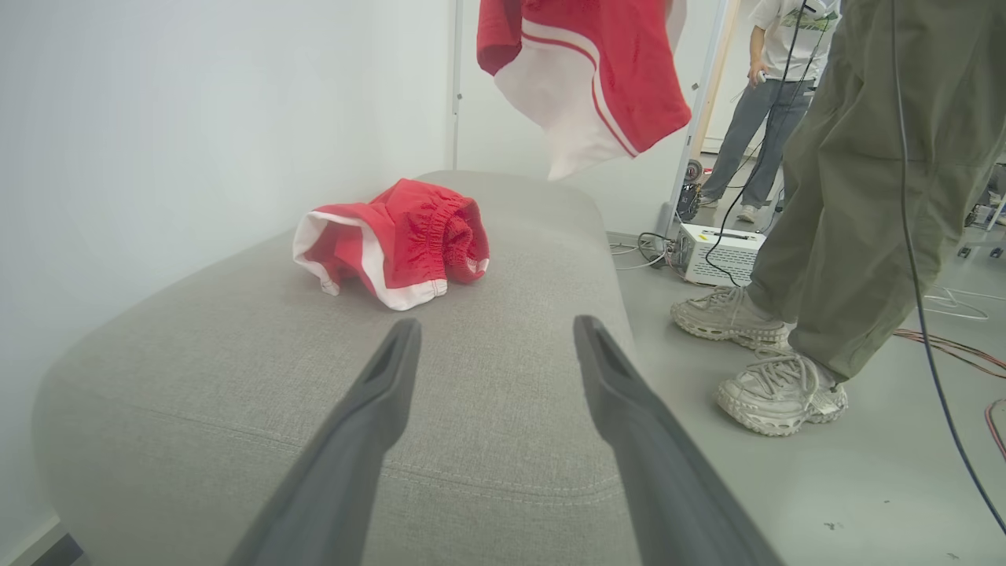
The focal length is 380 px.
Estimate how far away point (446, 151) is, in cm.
141.2
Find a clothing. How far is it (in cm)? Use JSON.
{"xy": [403, 242], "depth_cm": 36.2}
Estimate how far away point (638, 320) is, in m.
1.11
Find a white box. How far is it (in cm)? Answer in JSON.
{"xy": [739, 246], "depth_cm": 125.9}
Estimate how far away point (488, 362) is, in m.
0.33
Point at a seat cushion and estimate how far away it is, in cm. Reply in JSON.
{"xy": [190, 395], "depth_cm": 27.9}
